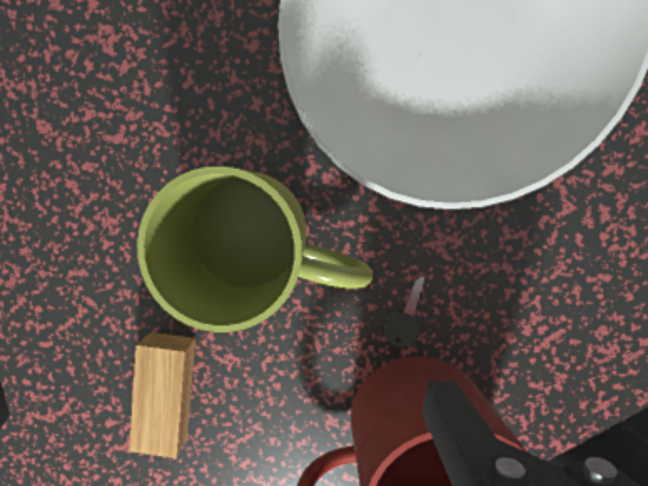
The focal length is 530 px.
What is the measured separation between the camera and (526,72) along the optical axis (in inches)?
12.27

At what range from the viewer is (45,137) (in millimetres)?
314

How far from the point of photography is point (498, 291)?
12.94 inches

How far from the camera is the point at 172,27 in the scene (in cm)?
30.9

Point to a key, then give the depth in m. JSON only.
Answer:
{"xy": [405, 319], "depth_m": 0.326}

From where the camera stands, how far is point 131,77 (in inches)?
12.26

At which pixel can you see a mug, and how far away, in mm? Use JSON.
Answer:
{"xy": [232, 249], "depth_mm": 319}

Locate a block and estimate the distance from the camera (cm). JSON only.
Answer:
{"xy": [161, 394], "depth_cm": 30.3}

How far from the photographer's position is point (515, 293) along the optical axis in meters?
0.329

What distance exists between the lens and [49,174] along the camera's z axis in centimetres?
31.6

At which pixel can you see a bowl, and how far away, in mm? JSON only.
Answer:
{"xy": [468, 32], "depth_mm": 309}

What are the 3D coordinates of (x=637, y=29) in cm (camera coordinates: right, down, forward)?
(14.9, -10.2, 28.3)

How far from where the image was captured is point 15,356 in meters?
0.328
